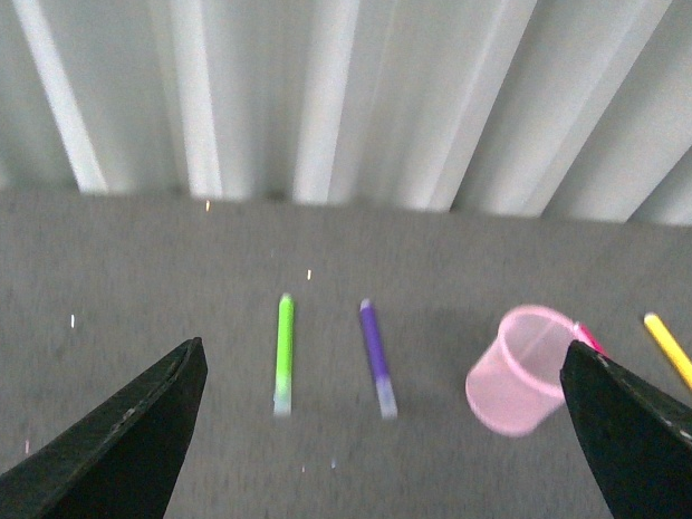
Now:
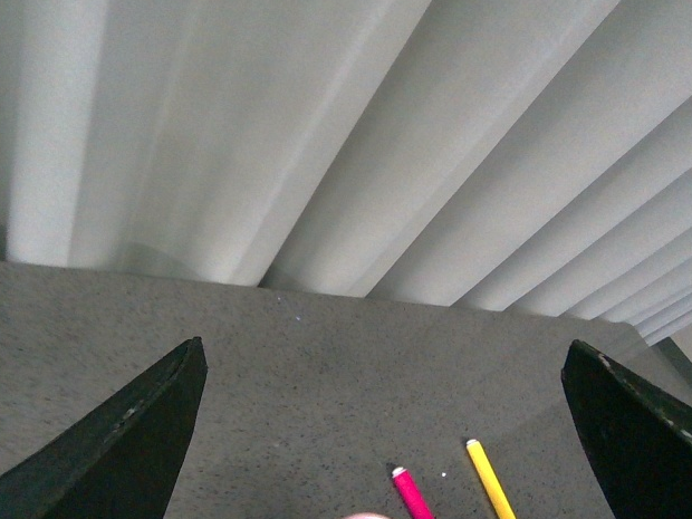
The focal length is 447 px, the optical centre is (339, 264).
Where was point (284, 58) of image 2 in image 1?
[452, 32]
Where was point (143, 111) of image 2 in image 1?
[368, 89]
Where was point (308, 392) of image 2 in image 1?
[495, 276]
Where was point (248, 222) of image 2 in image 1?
[438, 157]
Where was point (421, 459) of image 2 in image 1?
[597, 325]
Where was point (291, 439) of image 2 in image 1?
[486, 302]
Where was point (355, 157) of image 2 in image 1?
[514, 95]
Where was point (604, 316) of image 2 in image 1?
out of view
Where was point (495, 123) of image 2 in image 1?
[629, 36]
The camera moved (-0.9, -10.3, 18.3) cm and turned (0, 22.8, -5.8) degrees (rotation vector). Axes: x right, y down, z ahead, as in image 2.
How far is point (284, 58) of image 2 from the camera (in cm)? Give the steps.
Match in image 1: (452, 32)
Lens distortion: small
Corrected for the turn = (452, 32) rotated by (0, -22.8, 5.8) degrees = (294, 42)
Shift in y = 42 - 58 = -16 px
Pixels from centre = 42 - 264 = -222 px
Depth = (focal length * move down - pixels from centre * move ahead) / shift = (447 * (-10.3) - (-222) * 18.3) / (-16) = (-4604.1 - (-4062.6)) / (-16) = -541.5 / (-16) = 33.8 cm
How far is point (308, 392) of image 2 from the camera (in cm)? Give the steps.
Match in image 1: (495, 276)
Lens distortion: small
Corrected for the turn = (495, 276) rotated by (0, -22.8, 5.8) degrees = (310, 281)
Shift in y = 281 - 392 = -111 px
Pixels from centre = 281 - 264 = 17 px
Depth = (focal length * move down - pixels from centre * move ahead) / shift = (447 * (-10.3) - 17 * 18.3) / (-111) = (-4604.1 - 311.1) / (-111) = -4915.2 / (-111) = 44.3 cm
